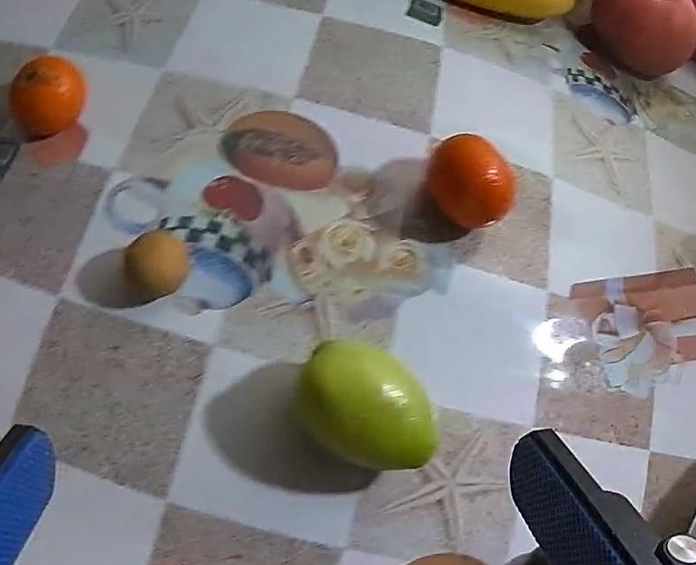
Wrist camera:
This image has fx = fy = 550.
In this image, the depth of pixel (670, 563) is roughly 6.9 centimetres.
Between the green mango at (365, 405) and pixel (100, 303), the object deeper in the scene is pixel (100, 303).
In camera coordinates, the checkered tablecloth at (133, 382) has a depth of 19.2 centimetres.
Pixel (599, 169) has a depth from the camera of 26.9 centimetres.
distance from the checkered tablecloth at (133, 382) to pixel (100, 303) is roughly 3.5 centimetres
